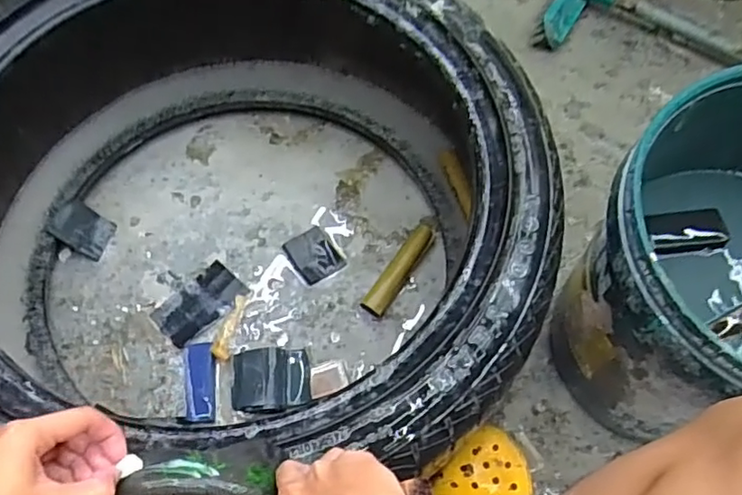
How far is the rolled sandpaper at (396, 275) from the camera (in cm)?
79.5
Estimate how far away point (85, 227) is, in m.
0.79
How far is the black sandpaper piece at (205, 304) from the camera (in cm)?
78.1
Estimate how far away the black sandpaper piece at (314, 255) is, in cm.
80.9
